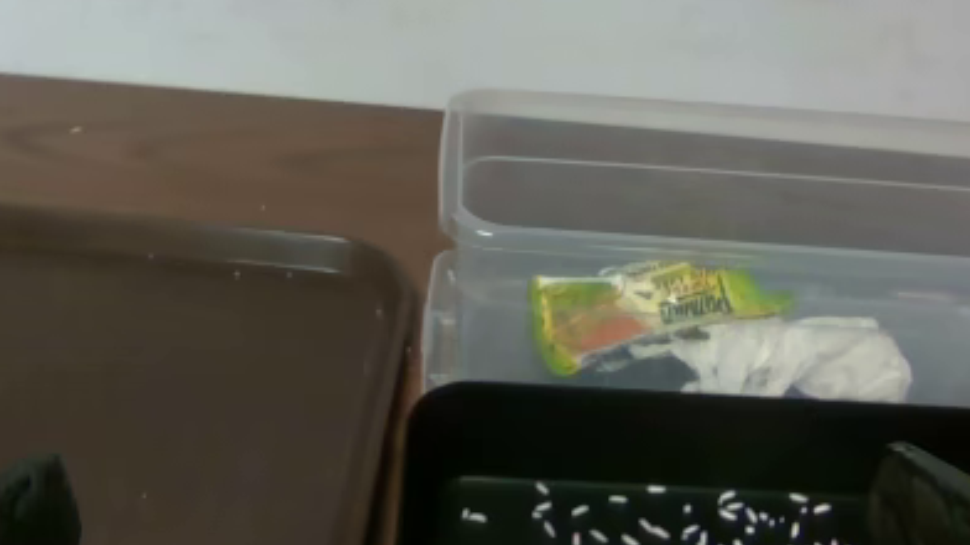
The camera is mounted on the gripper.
forward reach from fingertips to the black tray at (602,442) - 0.18 m.
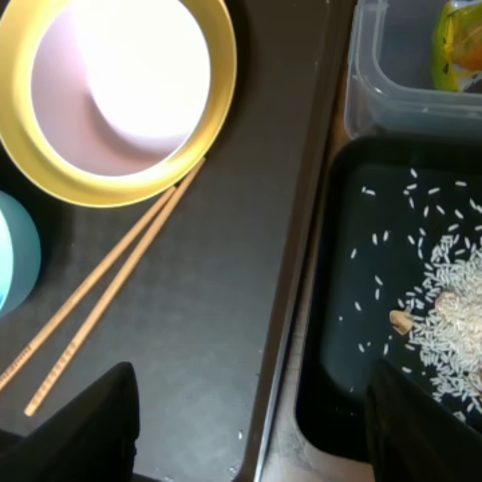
forward reach from fingertips to the yellow plate at (85,189) - 0.22 m.
